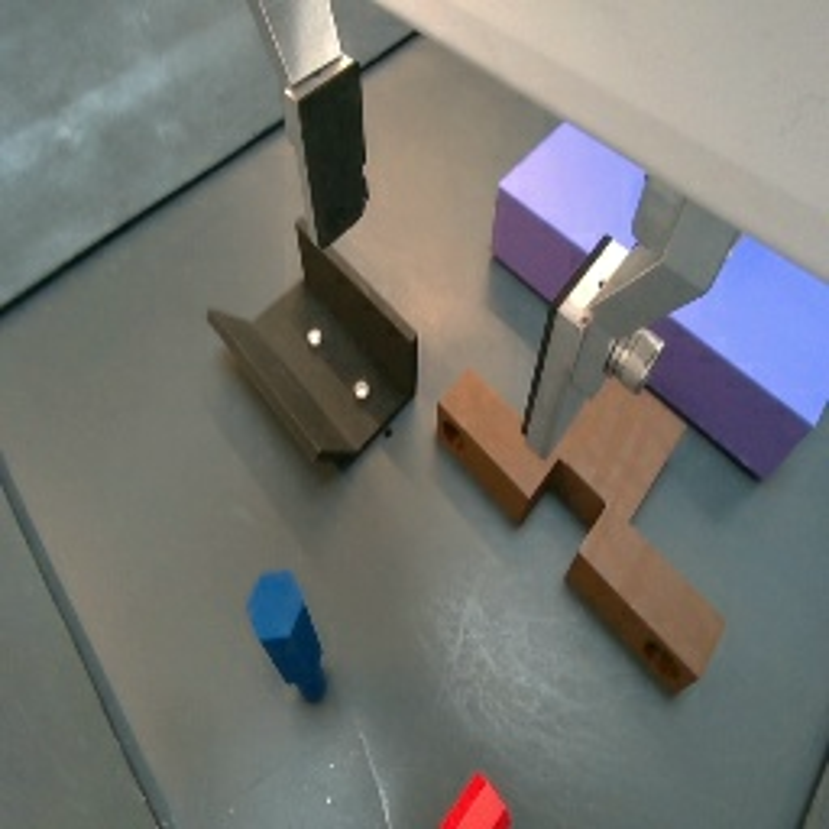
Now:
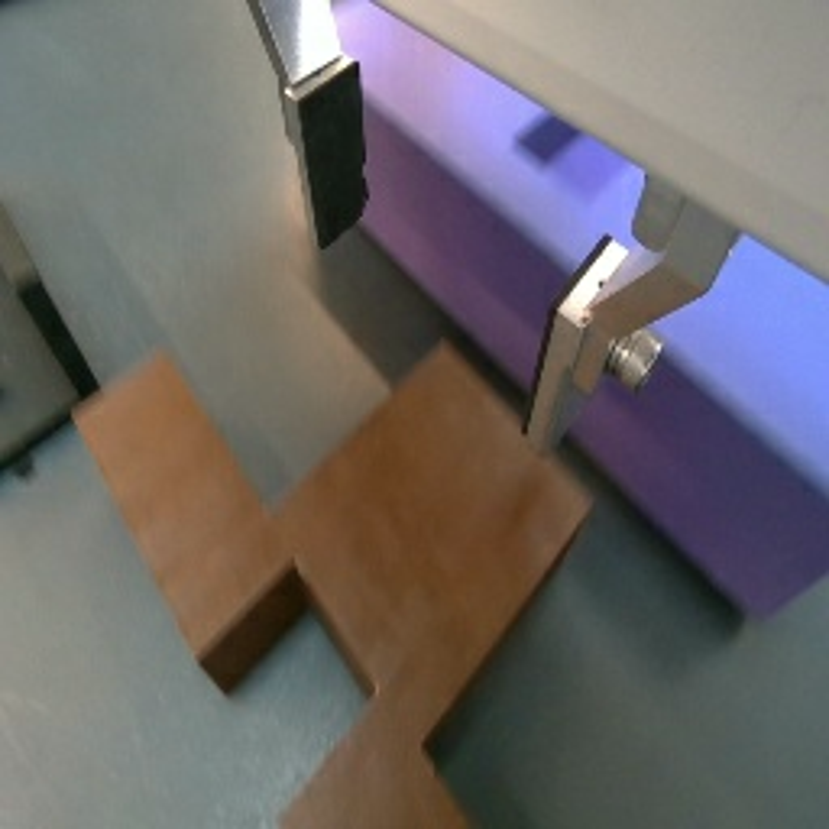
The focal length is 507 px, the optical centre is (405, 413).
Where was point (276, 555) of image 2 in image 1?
[551, 454]
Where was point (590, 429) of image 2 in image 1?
[677, 391]
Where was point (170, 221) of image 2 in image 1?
[414, 291]
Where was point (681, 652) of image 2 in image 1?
[729, 494]
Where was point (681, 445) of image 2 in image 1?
[726, 394]
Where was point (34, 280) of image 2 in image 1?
[416, 338]
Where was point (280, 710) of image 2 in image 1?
[546, 530]
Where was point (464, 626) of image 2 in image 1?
[638, 477]
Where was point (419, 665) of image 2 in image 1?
[622, 492]
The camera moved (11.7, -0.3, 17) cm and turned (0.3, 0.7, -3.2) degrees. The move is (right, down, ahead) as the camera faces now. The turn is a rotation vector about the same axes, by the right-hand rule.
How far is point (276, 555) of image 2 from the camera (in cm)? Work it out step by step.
Same point in image 1: (551, 454)
Lens distortion: small, but non-square pixels can throw off triangulation
Depth by eye ≈ 13.4 cm
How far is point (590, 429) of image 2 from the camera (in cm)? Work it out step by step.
Same point in image 1: (677, 391)
Lens distortion: small
Corrected for the turn = (677, 391) rotated by (-0.3, -0.7, 3.2) degrees = (670, 409)
Shift in x = 670 - 590 = 80 px
Pixels from centre = 670 - 405 = 265 px
Depth = (focal length · move right - pixels from centre · move ahead) / shift = (507 · 11.7 - 265 · 17) / 80 = (5931.9 - 4505) / 80 = 1426.9 / 80 = 17.8 cm
